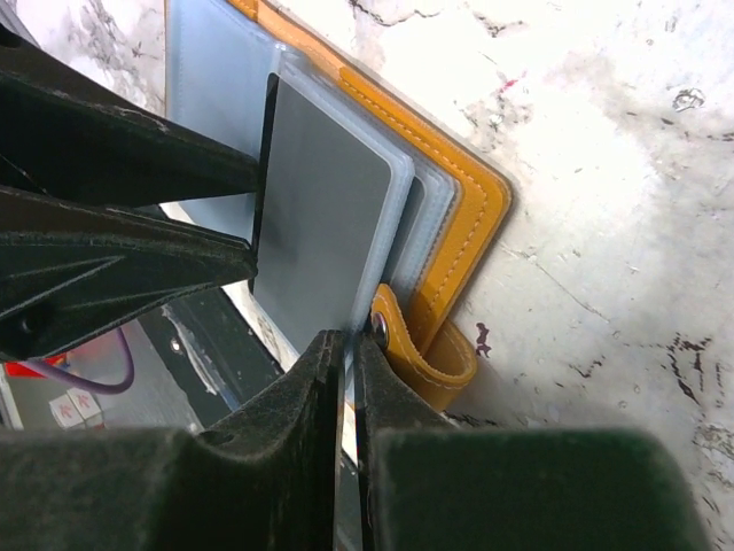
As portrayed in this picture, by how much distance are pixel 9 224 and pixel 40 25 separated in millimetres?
337

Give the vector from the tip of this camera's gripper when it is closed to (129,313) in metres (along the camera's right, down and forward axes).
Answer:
(-0.069, -0.008, 0.007)

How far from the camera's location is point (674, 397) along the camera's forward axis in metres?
0.093

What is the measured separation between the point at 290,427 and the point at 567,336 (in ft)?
0.208

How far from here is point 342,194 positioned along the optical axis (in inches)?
5.15

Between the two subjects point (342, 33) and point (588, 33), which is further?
point (342, 33)

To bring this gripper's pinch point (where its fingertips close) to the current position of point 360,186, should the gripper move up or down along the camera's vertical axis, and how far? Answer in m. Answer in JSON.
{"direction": "up", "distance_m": 0.042}

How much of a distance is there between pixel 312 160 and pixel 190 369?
214 mm

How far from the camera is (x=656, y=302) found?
0.091 meters

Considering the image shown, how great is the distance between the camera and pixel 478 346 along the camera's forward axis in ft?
0.416

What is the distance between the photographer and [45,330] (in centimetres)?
15.3

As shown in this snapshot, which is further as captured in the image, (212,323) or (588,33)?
(212,323)

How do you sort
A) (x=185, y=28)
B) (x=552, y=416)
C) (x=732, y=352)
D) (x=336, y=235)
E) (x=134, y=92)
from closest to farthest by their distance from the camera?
(x=732, y=352) < (x=552, y=416) < (x=336, y=235) < (x=185, y=28) < (x=134, y=92)

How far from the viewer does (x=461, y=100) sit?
11.0 cm

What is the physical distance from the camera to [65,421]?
661mm

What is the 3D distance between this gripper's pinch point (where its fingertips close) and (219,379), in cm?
15.9

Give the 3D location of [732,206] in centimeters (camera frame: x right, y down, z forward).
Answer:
(5.8, -1.1, 7.8)

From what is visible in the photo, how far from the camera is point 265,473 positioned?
0.050 metres

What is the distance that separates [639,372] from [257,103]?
0.420ft

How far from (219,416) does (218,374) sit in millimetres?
31

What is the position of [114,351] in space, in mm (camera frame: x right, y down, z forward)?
(-237, 72, 464)

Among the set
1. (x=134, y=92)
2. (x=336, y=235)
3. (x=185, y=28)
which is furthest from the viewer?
(x=134, y=92)

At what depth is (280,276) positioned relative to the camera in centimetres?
16.8

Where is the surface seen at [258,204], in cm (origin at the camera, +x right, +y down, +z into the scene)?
(-3.6, -2.4, 16.6)

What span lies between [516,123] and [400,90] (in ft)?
0.110

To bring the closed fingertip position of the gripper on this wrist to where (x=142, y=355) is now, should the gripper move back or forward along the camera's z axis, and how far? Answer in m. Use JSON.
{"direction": "forward", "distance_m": 0.250}

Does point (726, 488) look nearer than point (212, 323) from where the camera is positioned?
Yes
